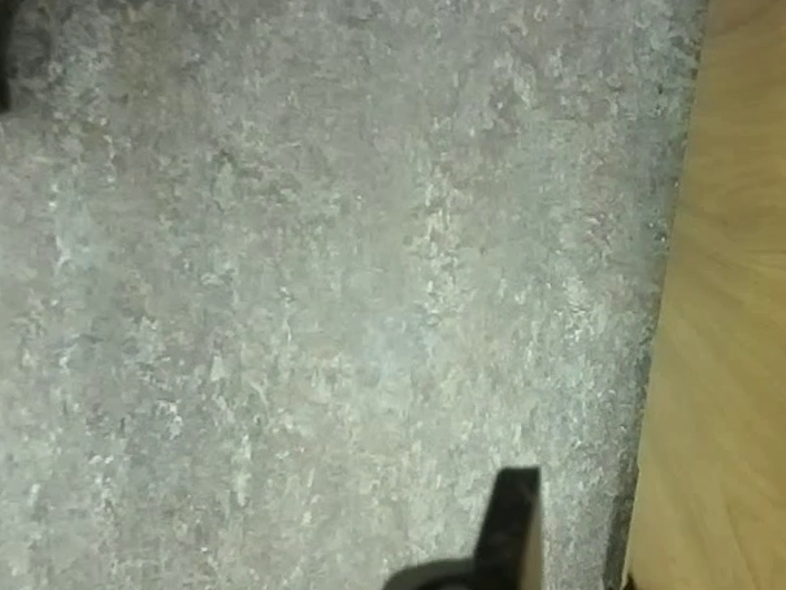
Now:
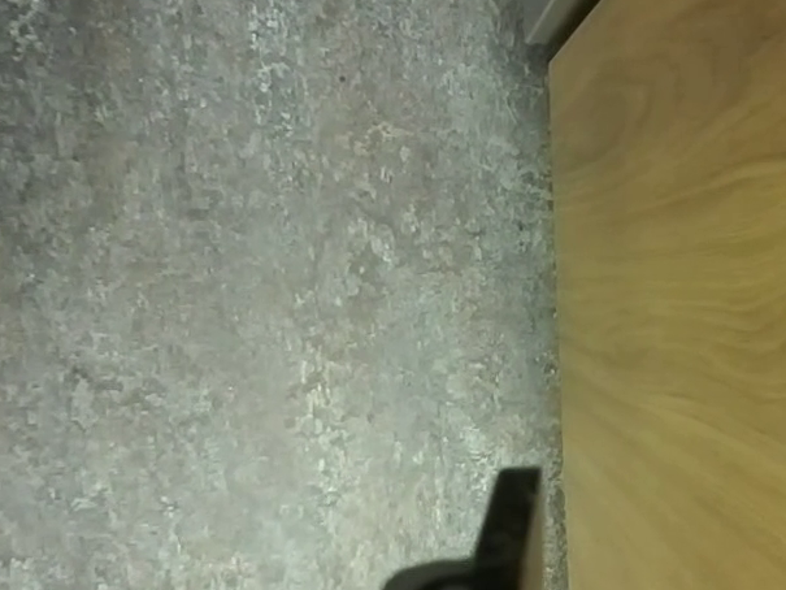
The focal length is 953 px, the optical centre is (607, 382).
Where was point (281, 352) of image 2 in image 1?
[411, 172]
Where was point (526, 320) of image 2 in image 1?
[648, 184]
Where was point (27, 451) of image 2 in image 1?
[170, 220]
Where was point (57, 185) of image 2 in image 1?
out of view
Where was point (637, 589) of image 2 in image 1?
[708, 442]
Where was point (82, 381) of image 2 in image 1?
[227, 164]
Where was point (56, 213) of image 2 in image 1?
out of view
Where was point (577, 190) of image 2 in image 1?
[725, 53]
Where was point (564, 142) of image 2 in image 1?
[721, 4]
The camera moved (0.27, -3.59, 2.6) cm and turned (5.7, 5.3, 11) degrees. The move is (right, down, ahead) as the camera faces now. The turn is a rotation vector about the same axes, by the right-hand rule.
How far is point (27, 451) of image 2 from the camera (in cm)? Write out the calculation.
In image 1: (170, 220)
Lens distortion: small
Corrected for the turn = (170, 220) rotated by (-5.7, -5.3, -11) degrees = (47, 408)
Shift in y = 408 - 451 = -43 px
Pixels from centre = 408 - 382 = 26 px
Depth = (focal length * move down - pixels from centre * move ahead) / shift = (953 * (-3.59) - 26 * 2.6) / (-43) = (-3421.27 - 67.6) / (-43) = -3488.87 / (-43) = 81.1 cm
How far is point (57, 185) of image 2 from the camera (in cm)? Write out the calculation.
In image 1: out of view, so can't triangulate
Depth ~ 78.6 cm
